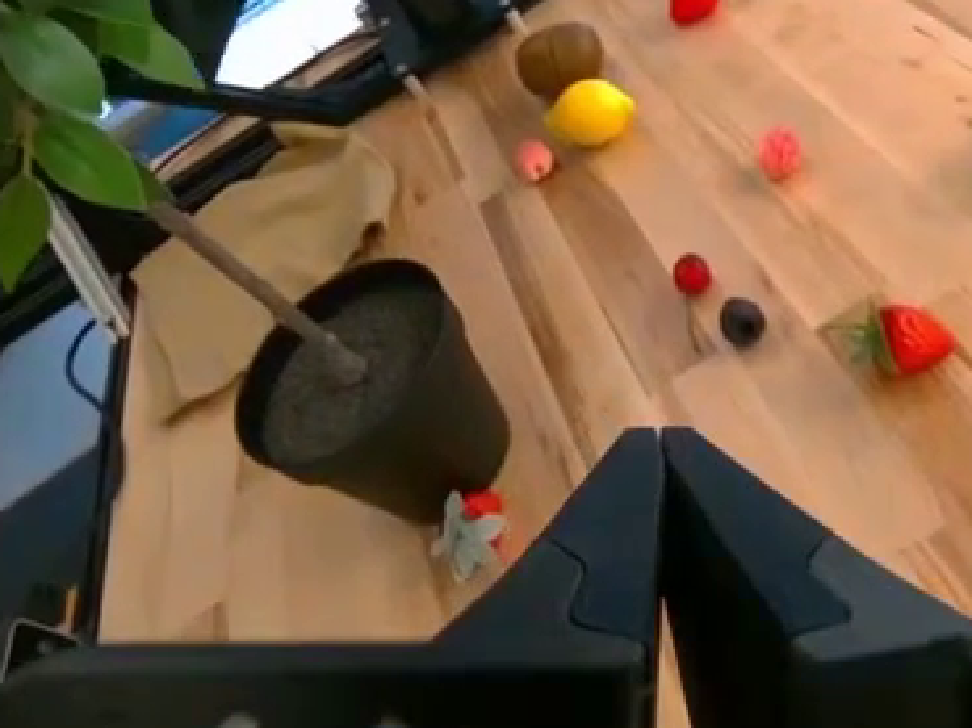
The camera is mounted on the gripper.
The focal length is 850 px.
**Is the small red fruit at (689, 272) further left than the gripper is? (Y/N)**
N

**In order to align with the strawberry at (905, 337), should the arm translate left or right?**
right

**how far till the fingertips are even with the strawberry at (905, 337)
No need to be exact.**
about 241 millimeters

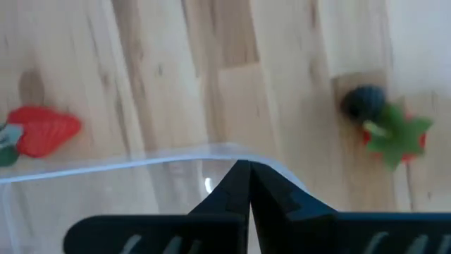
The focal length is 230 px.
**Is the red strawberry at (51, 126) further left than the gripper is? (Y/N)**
Y

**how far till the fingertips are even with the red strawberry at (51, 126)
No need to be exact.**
about 38 millimeters

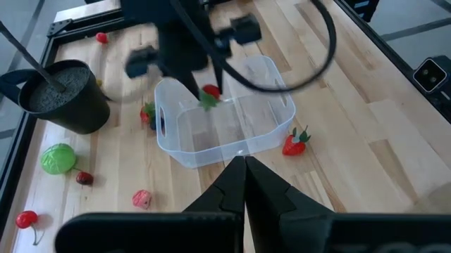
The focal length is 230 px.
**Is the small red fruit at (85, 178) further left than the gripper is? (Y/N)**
Y

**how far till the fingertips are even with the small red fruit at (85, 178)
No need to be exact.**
about 217 millimeters

